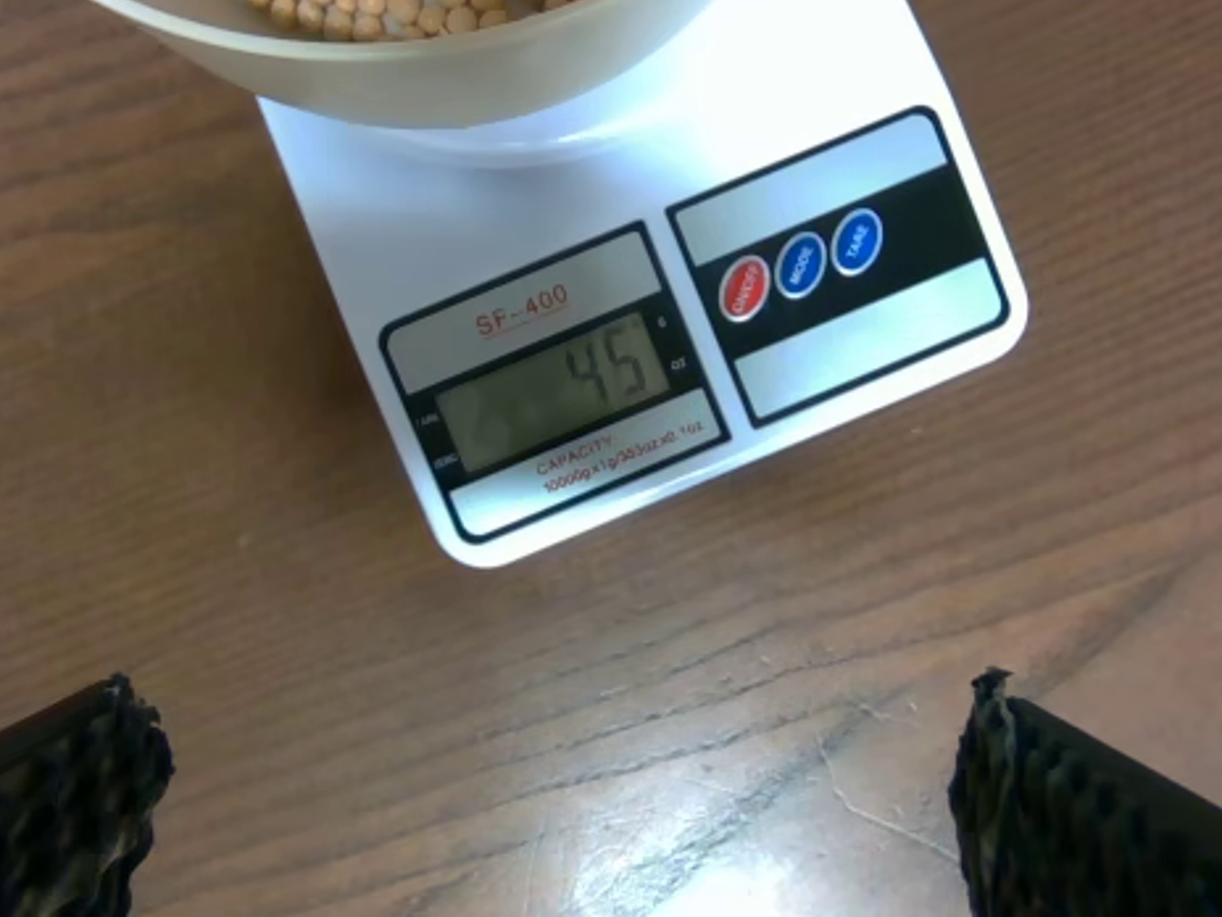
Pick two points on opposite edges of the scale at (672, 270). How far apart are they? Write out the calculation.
Actual size: about 15.0 cm
Edge pixels: (353, 344), (954, 109)
Size in pixels = sqrt((954 - 353)^2 + (344 - 109)^2) = 645 px
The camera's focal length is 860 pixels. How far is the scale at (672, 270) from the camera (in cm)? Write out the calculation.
Depth = focal length * actual size / size in pixels = 860 * 15.0 / 645 = 20.0 cm
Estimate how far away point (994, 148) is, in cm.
21.8
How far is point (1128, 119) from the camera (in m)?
0.218
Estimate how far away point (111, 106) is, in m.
0.227
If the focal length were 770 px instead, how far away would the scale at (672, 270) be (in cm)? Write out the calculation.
Depth = focal length * actual size / size in pixels = 770 * 15.0 / 645 = 17.9 cm
